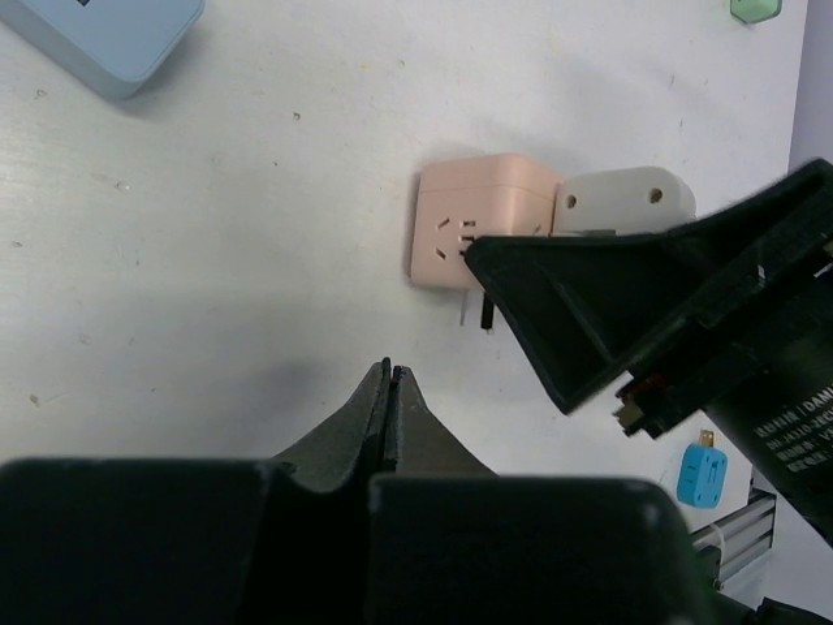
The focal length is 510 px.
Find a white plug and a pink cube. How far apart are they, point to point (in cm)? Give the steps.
White plug: pixel (625, 198), depth ≈ 20.0 cm
Pink cube: pixel (475, 235), depth ≈ 21.9 cm
Offset across the image ≈ 5.8 cm
Depth offset = 21.9 - 20.0 = 1.9 cm
Straight-line distance = sqrt(offset across the image^2 + depth offset^2) = sqrt(5.8^2 + 1.9^2) = 6.1 cm
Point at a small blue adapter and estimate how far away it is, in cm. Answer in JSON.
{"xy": [702, 475], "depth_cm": 46.9}
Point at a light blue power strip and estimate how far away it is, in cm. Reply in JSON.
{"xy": [111, 39], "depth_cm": 14.8}
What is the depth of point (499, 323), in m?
0.30
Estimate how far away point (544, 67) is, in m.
0.31
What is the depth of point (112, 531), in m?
0.03
